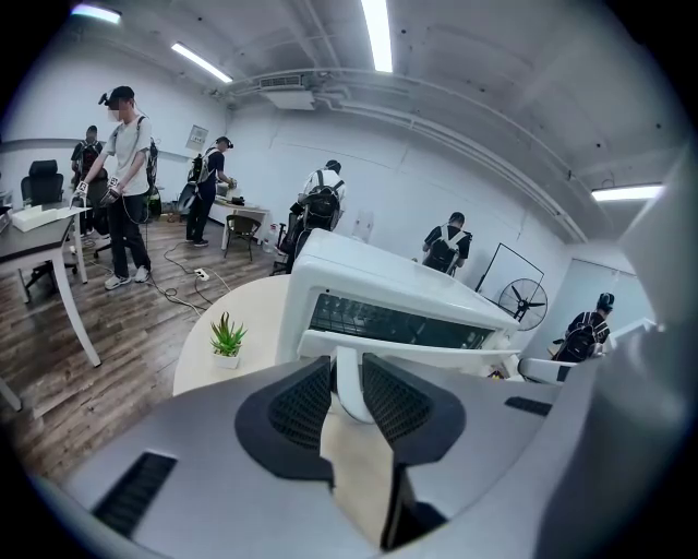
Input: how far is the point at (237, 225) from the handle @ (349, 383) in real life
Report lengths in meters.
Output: Approximately 2.71 m.
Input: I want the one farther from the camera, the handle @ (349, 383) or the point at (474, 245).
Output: The more distant is the point at (474, 245).
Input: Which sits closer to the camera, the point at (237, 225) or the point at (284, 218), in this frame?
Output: The closer one is the point at (237, 225).
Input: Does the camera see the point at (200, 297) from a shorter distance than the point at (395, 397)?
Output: no
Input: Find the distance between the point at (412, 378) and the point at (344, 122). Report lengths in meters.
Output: Roughly 3.57 m.
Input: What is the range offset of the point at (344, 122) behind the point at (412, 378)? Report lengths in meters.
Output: That's about 2.23 m.
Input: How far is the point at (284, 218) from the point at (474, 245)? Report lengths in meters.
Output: About 3.39 m, straight-line.
